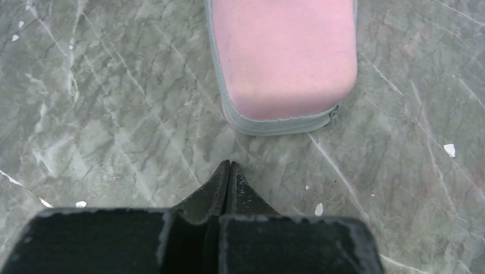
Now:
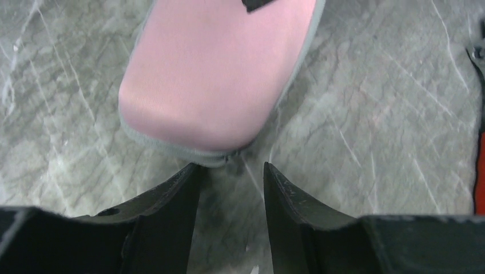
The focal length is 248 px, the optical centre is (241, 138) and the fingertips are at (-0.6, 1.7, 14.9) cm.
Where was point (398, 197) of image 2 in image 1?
[451, 119]
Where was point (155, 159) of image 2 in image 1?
[204, 118]
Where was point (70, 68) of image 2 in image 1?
[116, 54]
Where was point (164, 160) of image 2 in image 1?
[212, 117]
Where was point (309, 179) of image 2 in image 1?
[353, 115]
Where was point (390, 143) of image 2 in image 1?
[429, 68]
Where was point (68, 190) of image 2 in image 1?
[134, 157]
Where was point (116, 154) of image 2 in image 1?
[169, 120]
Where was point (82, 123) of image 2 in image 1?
[135, 98]
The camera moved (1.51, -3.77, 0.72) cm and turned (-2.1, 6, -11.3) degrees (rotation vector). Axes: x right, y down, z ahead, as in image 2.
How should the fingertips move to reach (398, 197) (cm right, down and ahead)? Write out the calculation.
Match in image 1: (451, 119)
Lens distortion: small
Corrected for the turn = (451, 119) rotated by (2.1, -6, 11.3) degrees = (411, 148)
Shift in y = 148 − 197 = -49 px
Pixels from centre = 148 − 138 = 10 px
Depth = (focal length × move down − pixels from centre × move ahead) ÷ shift = (248 × (-3.77) − 10 × 0.72) ÷ (-49) = (-934.96 − 7.2) ÷ (-49) = -942.16 ÷ (-49) = 19.2 cm
Right of the camera ≈ 12.3 cm
Down from the camera ≈ 4.7 cm
Offset = (right, down, depth) − fingertips = (12.3, 4.7, 19.2) − (-0.6, 1.7, 14.9) = (12.9, 3.0, 4.3) cm
If I closed now, would that point be between the fingertips? no
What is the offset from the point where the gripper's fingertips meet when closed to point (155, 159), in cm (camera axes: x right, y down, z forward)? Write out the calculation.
Match in image 1: (204, 118)
Lens distortion: small
Corrected for the turn = (204, 118) rotated by (2.1, -6, 11.3) degrees = (183, 99)
Shift in y = 99 − 159 = -60 px
Pixels from centre = 99 − 138 = -39 px
Depth = (focal length × move down − pixels from centre × move ahead) ÷ shift = (248 × (-3.77) − (-39) × 0.72) ÷ (-60) = (-934.96 − (-28.08)) ÷ (-60) = -906.88 ÷ (-60) = 15.1 cm
Right of the camera = (x − centre x) × depth ÷ focal length = (155 − 241) × 15.1 ÷ 248 = -5.2 cm
Down from the camera = (y − centre y) × depth ÷ focal length = (159 − 138) × 15.1 ÷ 248 = 1.3 cm
Offset = (right, down, depth) − fingertips = (-5.2, 1.3, 15.1) − (-0.6, 1.7, 14.9) = (-4.6, -0.4, 0.2) cm
If I closed now, would that point be between the fingertips? maybe
